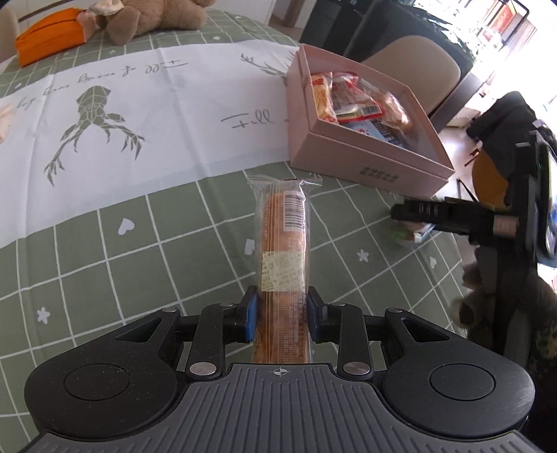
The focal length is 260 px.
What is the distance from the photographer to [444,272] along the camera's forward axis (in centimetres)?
27.4

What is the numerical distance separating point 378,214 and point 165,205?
0.721 feet

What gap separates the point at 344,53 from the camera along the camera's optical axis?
1.910 m

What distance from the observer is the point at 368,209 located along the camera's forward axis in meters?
0.276

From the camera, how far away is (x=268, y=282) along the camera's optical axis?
13.5 centimetres

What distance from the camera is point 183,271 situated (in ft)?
0.620

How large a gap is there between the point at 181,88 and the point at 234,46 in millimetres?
175

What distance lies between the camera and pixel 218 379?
0.056m

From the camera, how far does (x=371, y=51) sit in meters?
1.861

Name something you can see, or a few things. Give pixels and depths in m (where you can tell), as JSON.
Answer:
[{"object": "teddy bear", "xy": [157, 13]}, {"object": "long orange snack pack", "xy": [281, 240], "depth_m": 0.143}, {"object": "orange pouch", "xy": [48, 38]}, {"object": "pink box", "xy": [368, 167], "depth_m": 0.263}]

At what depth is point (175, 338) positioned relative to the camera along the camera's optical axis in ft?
0.273

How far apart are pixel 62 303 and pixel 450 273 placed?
40.9cm

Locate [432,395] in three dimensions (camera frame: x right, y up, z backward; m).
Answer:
(0.037, -0.039, -0.045)

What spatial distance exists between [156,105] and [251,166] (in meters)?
0.144

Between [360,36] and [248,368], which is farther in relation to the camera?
[360,36]

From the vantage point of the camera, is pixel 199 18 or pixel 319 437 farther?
pixel 199 18

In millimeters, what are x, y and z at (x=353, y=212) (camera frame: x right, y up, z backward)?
(79, 19, -267)

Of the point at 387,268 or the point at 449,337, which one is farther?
the point at 387,268
